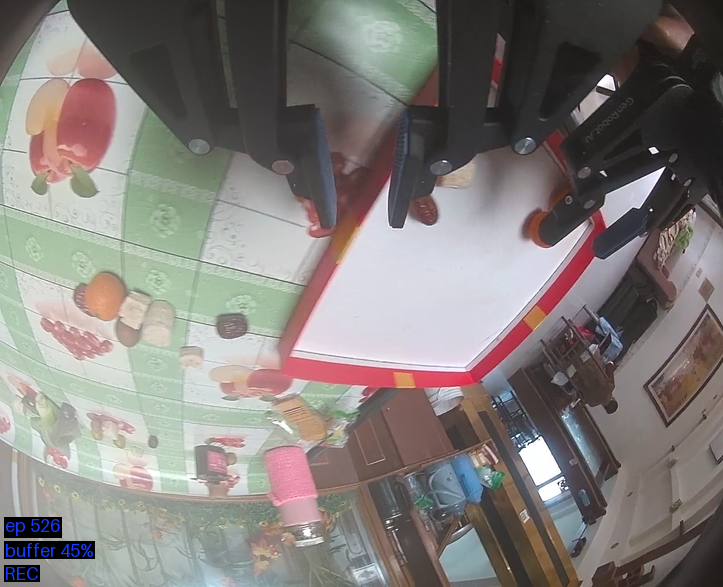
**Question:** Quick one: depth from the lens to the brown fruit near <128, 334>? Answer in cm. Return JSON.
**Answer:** {"estimate_cm": 14.4}

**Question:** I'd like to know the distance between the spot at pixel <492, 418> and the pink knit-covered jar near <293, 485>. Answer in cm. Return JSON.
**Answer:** {"estimate_cm": 207.3}

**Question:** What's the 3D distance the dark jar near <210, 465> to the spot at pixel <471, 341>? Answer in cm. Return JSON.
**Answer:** {"estimate_cm": 42.4}

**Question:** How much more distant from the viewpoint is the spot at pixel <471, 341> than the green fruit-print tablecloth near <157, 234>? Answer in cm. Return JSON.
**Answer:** {"estimate_cm": 17.5}

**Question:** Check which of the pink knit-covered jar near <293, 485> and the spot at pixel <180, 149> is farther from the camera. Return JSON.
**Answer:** {"estimate": "pink knit-covered jar near <293, 485>"}

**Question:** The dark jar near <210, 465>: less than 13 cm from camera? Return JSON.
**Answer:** {"estimate": false}

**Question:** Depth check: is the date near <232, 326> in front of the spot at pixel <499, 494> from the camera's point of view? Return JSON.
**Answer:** {"estimate": true}

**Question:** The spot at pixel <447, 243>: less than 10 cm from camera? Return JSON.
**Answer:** {"estimate": false}

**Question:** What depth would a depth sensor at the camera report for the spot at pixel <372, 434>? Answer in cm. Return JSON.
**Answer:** {"estimate_cm": 136.1}

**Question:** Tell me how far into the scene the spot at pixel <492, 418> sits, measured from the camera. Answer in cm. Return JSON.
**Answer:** {"estimate_cm": 191.5}

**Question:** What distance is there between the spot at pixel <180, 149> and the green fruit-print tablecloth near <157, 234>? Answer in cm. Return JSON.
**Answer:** {"estimate_cm": 5.5}

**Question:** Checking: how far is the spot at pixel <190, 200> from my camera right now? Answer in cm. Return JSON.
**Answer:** {"estimate_cm": 12.8}

